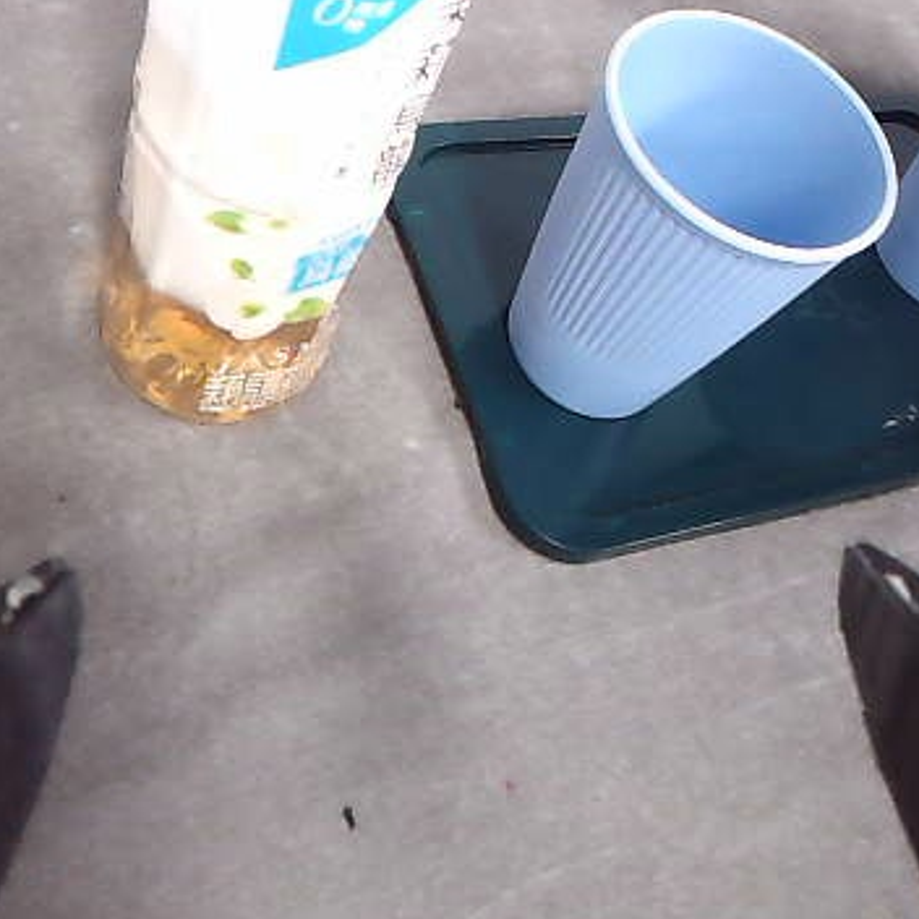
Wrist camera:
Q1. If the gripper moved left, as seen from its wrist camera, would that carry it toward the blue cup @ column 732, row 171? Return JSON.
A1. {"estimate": "no"}

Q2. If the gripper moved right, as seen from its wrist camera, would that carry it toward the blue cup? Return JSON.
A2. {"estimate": "yes"}

